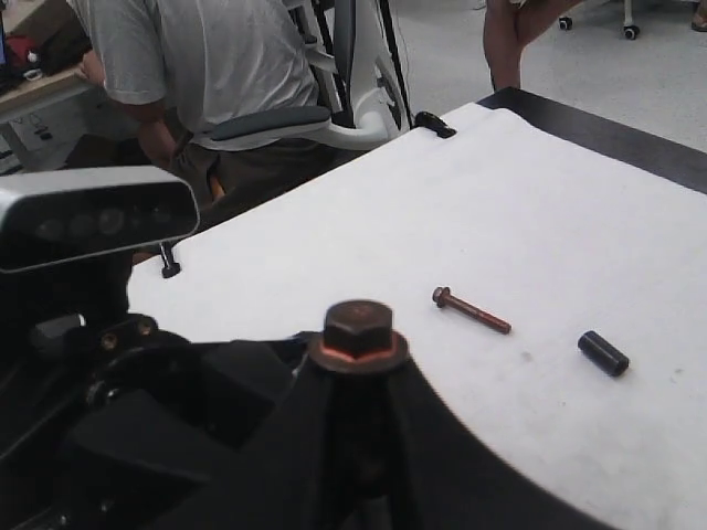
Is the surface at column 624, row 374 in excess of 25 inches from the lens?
no
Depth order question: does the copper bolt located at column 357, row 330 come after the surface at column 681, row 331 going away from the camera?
no
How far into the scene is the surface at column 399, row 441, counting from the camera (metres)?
0.088 metres or so.
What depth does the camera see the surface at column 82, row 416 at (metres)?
0.157 metres, roughly.
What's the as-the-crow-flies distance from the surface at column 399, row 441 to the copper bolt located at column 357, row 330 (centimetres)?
The distance is about 2.6 centimetres.
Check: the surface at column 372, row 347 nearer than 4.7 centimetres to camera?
no
